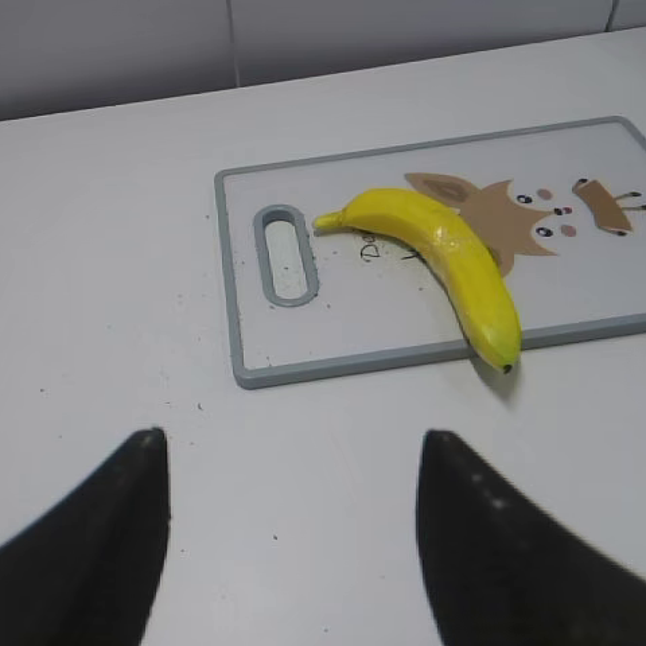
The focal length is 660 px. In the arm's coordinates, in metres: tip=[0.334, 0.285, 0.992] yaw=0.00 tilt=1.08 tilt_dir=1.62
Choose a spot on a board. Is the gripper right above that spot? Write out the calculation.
Board: pixel (331, 330)
Where the gripper would land: below the image
Gap right in the image ~ 0.013 m
Gap up in the image ~ 0.226 m
Image right, in the arm's axes = (cos(yaw), sin(yaw)) = (cos(0.00), sin(0.00)) = (1.000, 0.000)
Image up, in the arm's axes = (-sin(yaw), cos(yaw)) = (0.000, 1.000)
Move = gap right * image right + gap up * image up = 0.013 * (1.000, 0.000) + 0.226 * (0.000, 1.000) = (0.013, 0.226) m
Goal = tip + move = (0.334, 0.285) + (0.013, 0.226) = (0.347, 0.511) m
Distance to move = sqrt(0.013**2 + 0.226**2) = 0.226 m
Lined up (within 0.02 m)? 0.226 >= 0.02, so no
